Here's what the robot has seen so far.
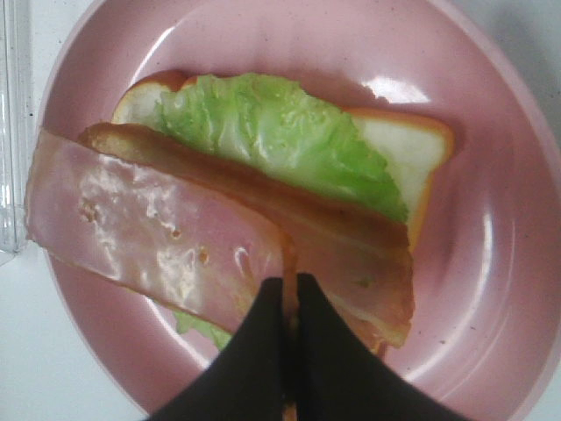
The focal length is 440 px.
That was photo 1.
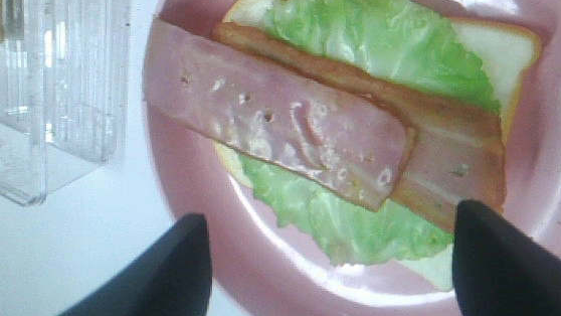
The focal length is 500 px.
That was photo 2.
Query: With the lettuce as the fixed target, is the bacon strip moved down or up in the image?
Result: Up.
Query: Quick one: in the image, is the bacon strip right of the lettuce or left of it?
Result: Left.
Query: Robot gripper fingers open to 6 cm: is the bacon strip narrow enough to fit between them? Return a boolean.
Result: True
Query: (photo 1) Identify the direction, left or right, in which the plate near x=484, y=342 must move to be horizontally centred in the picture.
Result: Left.
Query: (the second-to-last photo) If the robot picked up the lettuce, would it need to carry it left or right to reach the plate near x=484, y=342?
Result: Right.
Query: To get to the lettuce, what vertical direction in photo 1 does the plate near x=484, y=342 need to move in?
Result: Up.
